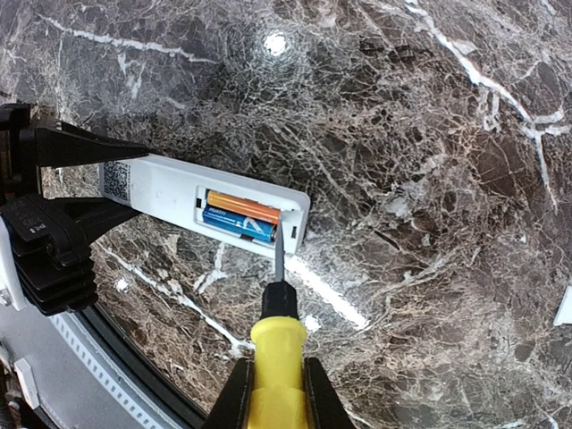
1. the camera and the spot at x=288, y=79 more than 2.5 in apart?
Yep.
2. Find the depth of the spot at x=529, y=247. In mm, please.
132
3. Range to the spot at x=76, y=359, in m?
0.306
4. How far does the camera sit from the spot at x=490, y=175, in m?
0.135
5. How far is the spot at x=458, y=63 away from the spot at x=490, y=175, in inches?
2.4
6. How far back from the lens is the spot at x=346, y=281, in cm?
17.3
